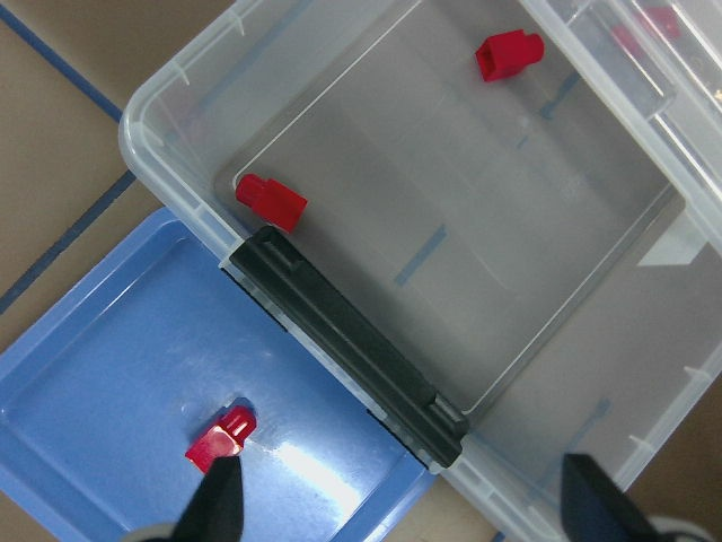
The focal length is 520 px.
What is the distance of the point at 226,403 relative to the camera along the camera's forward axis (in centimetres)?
46.1

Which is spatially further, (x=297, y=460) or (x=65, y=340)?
(x=297, y=460)

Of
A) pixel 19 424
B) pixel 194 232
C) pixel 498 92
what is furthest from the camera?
pixel 498 92

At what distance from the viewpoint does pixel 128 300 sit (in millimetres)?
448

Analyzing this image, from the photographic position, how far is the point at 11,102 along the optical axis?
1.442 feet

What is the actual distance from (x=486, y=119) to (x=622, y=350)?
27.0 centimetres

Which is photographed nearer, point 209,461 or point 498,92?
point 209,461

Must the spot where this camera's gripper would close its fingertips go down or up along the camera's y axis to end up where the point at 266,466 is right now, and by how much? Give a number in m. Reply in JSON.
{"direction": "down", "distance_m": 0.117}

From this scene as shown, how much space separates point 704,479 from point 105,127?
68.1 centimetres

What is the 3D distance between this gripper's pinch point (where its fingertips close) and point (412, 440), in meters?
0.16

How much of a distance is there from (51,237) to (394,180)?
0.30 meters

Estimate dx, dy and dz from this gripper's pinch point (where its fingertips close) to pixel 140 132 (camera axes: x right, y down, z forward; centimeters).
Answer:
(-13.7, -13.5, 13.0)

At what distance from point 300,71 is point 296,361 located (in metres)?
0.26

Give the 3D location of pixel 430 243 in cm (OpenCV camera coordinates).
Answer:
(6.2, -2.6, 49.7)

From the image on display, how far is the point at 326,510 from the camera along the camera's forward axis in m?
0.47

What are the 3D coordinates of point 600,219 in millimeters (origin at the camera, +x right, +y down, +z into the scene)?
(238, -52, 528)

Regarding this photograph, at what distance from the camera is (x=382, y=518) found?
18.09 inches

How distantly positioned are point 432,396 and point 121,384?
280 millimetres

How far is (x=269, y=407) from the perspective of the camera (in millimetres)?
467

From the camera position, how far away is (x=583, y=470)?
0.13 m

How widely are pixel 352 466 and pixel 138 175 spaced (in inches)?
12.49

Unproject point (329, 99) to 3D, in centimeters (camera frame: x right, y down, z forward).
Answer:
(-3.3, -15.8, 48.3)

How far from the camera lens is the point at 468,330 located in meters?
0.50

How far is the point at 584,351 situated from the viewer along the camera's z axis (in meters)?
0.52

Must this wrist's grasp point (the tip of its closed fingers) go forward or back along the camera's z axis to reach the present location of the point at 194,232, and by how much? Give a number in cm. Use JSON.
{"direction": "forward", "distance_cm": 14.7}

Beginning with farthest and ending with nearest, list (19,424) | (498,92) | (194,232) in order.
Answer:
(498,92) → (19,424) → (194,232)

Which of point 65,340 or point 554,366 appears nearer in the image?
point 65,340
